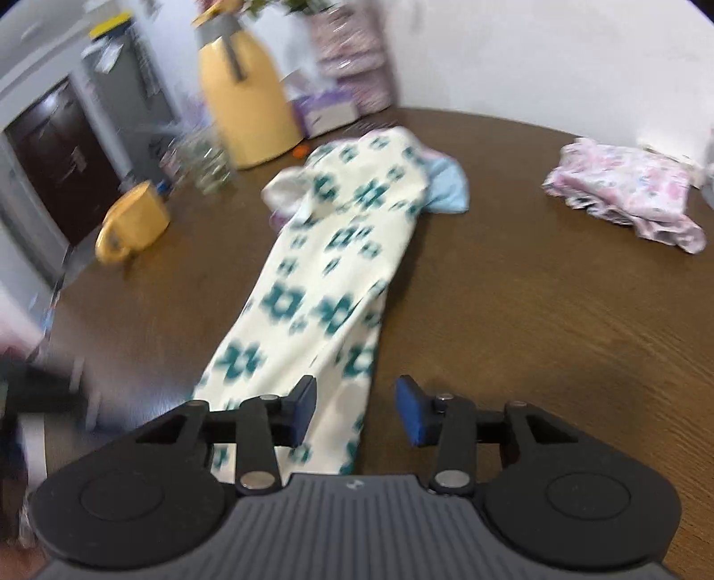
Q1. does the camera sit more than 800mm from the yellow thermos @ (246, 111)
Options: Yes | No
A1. No

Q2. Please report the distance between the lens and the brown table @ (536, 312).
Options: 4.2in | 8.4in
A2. 8.4in

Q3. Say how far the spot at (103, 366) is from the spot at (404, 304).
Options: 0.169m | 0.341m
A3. 0.341m

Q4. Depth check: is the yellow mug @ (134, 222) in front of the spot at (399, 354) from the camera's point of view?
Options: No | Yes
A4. No

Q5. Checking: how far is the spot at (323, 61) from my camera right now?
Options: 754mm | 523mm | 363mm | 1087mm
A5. 523mm

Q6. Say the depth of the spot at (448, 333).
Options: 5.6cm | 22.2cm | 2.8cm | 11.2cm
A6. 22.2cm

